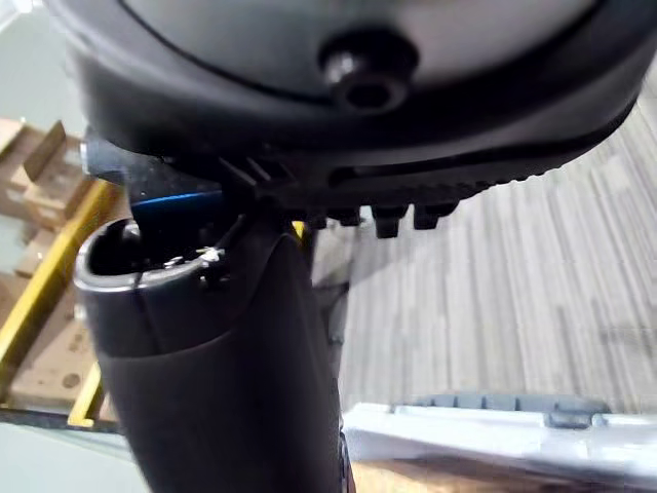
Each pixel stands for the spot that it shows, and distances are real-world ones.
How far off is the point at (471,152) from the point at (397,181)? 1.6 cm.
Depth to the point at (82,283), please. 5.5 cm.
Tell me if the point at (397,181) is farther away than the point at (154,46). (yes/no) Yes.
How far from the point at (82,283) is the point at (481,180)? 8.2 cm.
